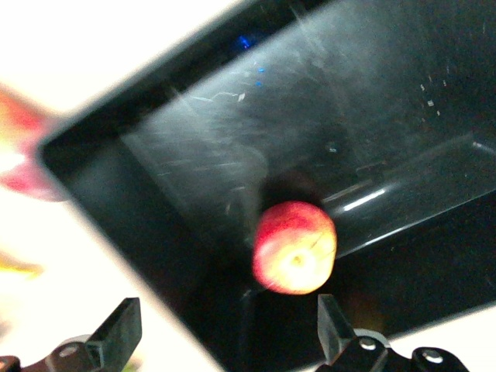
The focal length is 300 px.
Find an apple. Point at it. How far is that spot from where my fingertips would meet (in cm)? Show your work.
Where the fingertips would meet: at (231, 302), depth: about 16.4 cm
Apple: at (294, 248), depth: about 23.0 cm
Forward = object depth - fingertip depth = 23.0 - 16.4 = 6.6 cm
Right of the fingertips: about 4.4 cm
Down from the fingertips: about -1.7 cm
Distance = sqrt(forward^2 + right^2 + down^2) = sqrt(6.6^2 + 4.4^2 + (-1.7)^2) = 8.1 cm
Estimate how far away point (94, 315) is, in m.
0.351
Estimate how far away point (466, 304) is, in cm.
20.7
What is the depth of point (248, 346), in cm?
27.6
